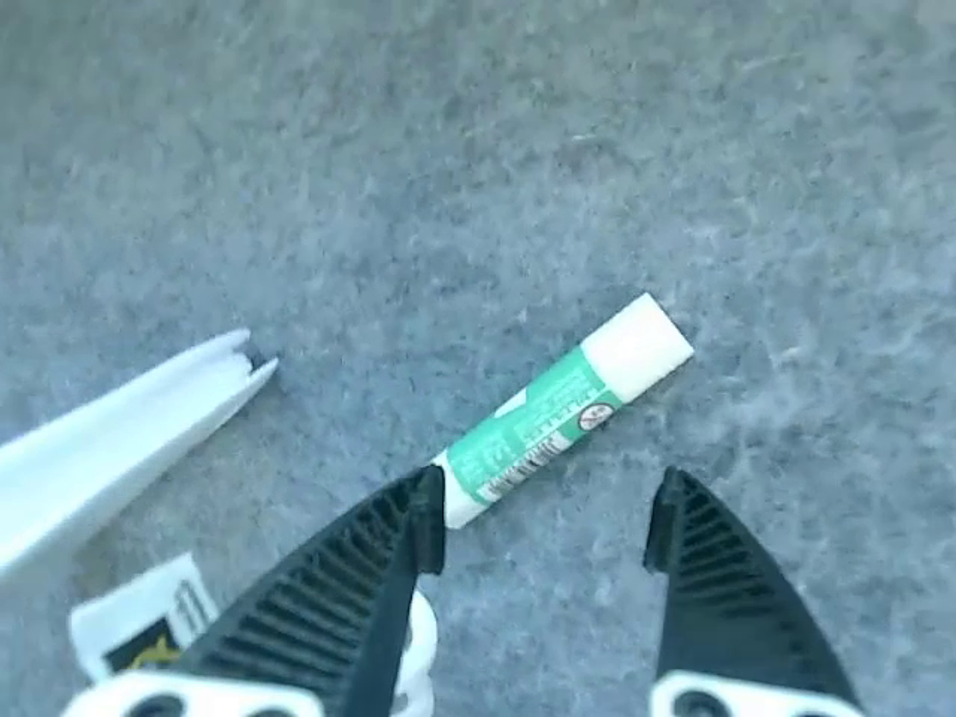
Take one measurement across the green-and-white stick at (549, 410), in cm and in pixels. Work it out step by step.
Real size ≈ 2.0 cm
Edge pixels: (528, 382), (574, 443)
Size in the image = sqrt((574 - 528)^2 + (443 - 382)^2) = 76 px
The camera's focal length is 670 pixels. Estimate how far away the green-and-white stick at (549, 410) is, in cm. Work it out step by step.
Depth = focal length * real size / size in the image = 670 * 2.0 / 76 = 17.6 cm
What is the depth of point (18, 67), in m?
0.33
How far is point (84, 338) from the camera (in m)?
0.28
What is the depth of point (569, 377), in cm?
17.3
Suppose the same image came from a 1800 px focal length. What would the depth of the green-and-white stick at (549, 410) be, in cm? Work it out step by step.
Depth = focal length * real size / size in the image = 1800 * 2.0 / 76 = 47.4 cm
